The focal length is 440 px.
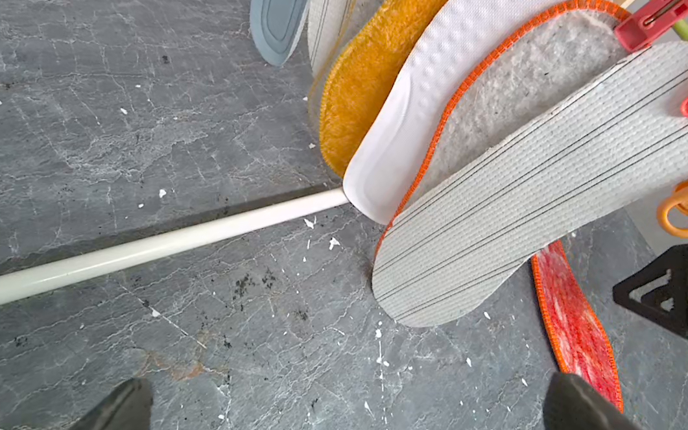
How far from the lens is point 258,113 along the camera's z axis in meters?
0.381

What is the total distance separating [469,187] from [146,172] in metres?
0.220

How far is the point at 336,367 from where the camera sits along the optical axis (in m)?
0.311

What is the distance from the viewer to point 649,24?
17.0 centimetres

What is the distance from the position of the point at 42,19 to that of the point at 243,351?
0.908 feet

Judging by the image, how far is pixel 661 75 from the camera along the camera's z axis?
0.174 metres

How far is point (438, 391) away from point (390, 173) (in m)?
0.159

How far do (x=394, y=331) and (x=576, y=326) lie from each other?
21.1 centimetres

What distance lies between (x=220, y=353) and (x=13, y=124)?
191mm

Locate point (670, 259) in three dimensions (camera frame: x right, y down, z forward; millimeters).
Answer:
(257, 31, 344)

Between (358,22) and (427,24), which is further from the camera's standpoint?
(358,22)

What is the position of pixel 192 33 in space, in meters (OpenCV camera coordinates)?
(-0.138, -0.157, 0.387)

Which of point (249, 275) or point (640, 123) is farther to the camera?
point (249, 275)

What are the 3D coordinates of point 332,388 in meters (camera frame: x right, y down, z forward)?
(-0.007, 0.105, 0.303)

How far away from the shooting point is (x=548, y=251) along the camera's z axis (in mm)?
473

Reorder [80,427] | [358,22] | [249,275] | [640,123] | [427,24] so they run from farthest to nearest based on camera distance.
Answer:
[249,275] > [358,22] > [427,24] > [640,123] > [80,427]

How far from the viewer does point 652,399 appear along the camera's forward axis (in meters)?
0.454

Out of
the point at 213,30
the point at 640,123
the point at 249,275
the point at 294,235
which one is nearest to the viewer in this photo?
the point at 640,123

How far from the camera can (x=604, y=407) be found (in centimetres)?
8.0

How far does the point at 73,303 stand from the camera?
254 mm

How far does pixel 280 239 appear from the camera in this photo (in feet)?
1.096

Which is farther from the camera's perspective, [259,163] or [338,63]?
[259,163]

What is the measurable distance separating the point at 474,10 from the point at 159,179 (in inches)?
9.14
